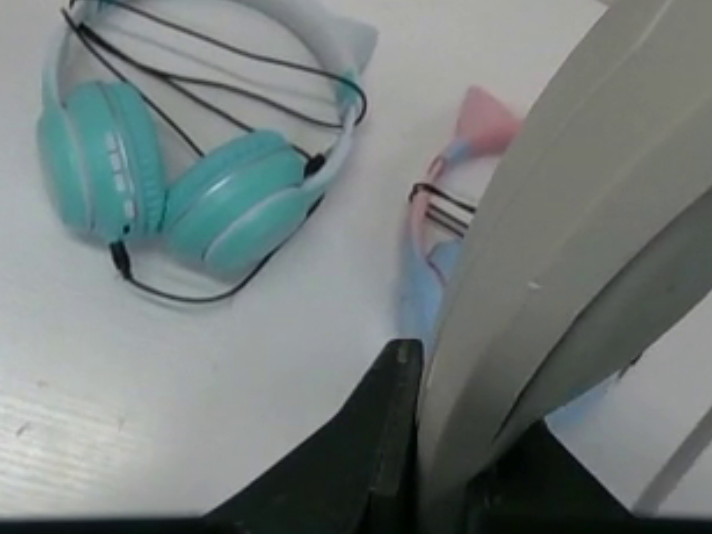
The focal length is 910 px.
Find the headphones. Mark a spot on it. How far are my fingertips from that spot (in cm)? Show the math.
Where the fingertips would meet: at (454, 368), depth ≈ 14.9 cm
Headphones: at (251, 189), depth ≈ 49.0 cm
Ahead = object depth − fingertip depth = 49.0 − 14.9 = 34.1 cm
Right of the fingertips ≈ -12.3 cm
Down from the fingertips ≈ -5.8 cm
Straight-line distance = √(ahead² + right² + down²) = √(34.1² + (-12.3)² + (-5.8)²) = 36.7 cm
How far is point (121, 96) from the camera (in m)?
0.481
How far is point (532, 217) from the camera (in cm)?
8.4
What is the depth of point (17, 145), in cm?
52.0
